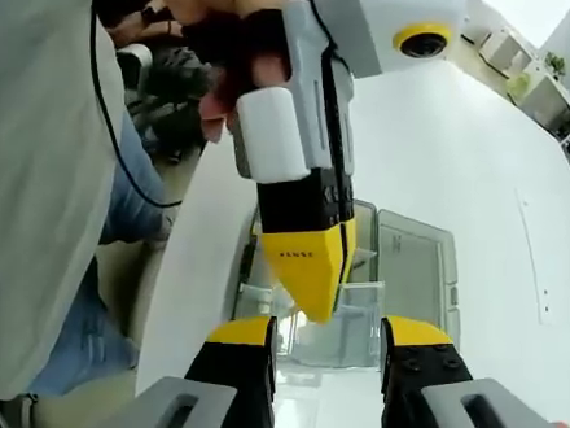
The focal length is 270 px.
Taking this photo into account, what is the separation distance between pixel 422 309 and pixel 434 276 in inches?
1.74

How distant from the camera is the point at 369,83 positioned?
1.493 ft

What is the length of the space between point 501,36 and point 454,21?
4.794 meters

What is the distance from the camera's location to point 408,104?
1.489 ft

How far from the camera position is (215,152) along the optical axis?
1.036 feet

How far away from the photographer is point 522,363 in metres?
0.253

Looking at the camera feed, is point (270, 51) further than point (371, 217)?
No

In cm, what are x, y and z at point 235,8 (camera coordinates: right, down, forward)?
(-2.5, -9.0, 9.5)

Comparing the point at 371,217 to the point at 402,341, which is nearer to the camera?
the point at 402,341

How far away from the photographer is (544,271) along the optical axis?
34.6 centimetres

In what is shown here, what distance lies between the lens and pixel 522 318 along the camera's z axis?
0.290 meters

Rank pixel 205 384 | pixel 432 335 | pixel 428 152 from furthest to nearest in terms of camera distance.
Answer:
pixel 428 152
pixel 432 335
pixel 205 384

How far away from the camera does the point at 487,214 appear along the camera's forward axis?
371 millimetres

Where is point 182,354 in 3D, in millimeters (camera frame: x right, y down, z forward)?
(-96, 127, 213)

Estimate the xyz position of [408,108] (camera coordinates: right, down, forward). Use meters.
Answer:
(0.229, -0.198, 0.447)

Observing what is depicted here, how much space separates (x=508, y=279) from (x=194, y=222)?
0.457 meters

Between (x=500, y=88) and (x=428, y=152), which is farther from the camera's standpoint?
(x=500, y=88)

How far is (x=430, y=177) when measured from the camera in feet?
1.230

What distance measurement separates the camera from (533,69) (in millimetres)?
2127

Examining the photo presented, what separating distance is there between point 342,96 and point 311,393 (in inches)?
9.70

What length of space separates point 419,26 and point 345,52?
38mm

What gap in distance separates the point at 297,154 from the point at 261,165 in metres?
0.013

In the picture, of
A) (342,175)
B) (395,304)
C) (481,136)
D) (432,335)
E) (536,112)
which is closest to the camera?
(432,335)
